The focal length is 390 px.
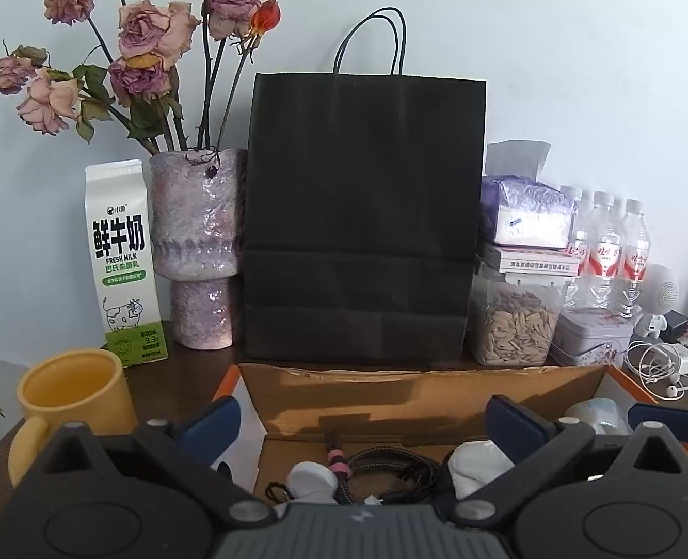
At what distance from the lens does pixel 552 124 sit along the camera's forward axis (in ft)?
1.496

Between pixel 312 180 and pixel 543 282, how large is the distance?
27.4 cm

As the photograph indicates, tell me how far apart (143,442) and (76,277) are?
62.9cm

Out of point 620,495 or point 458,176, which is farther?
point 458,176

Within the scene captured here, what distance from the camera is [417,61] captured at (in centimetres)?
44.6

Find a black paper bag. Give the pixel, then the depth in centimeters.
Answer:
[366,218], 40.3 centimeters

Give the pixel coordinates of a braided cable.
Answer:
(392, 468)

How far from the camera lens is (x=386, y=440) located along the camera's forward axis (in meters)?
0.295

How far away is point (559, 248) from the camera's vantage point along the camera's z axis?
37.8 cm

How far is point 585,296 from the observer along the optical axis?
47.0cm

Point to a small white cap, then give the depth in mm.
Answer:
(312, 478), 228 mm

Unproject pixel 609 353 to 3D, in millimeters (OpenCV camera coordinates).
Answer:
(338, 90, 401)

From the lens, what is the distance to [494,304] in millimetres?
412

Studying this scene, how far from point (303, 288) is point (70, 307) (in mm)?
472

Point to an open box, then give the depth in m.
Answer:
[418, 398], 0.287 m

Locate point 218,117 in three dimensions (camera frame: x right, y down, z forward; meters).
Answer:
(-0.166, -0.214, 0.458)

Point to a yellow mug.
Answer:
(75,398)

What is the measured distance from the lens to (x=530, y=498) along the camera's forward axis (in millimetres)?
56

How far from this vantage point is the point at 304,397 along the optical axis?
28.7cm

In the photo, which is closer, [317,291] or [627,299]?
[317,291]

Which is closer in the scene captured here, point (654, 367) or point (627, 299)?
point (654, 367)

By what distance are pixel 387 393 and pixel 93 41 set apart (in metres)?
0.671

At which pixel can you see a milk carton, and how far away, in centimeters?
(124, 264), 37.0 centimeters
